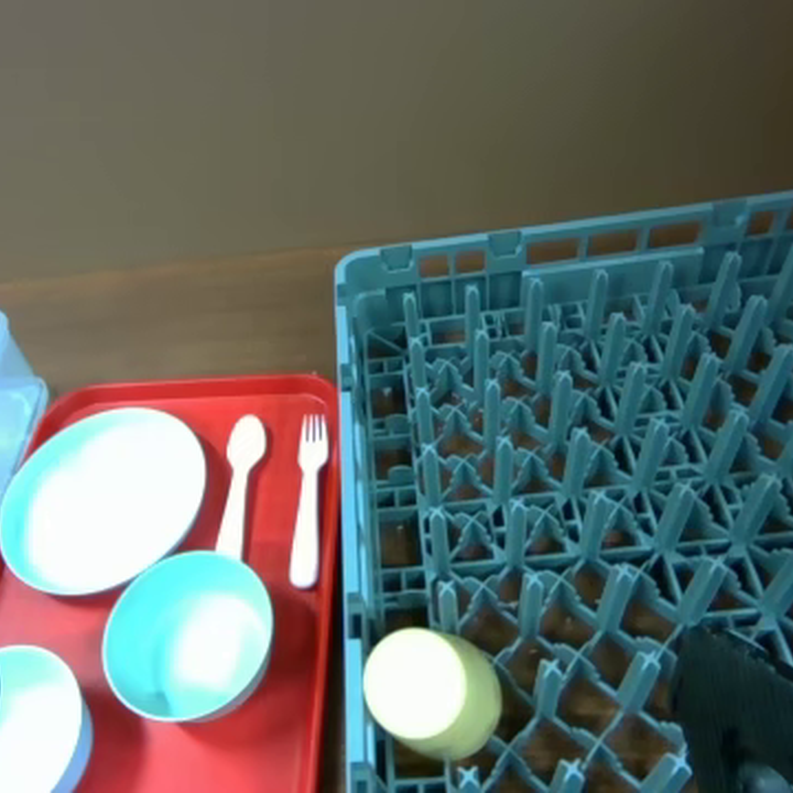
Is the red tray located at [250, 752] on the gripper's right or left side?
Left.
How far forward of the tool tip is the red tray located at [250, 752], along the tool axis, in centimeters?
About 25.8 centimeters.
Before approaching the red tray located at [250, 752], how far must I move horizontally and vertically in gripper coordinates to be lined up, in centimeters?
5.8 centimeters left and 34.0 centimeters down.
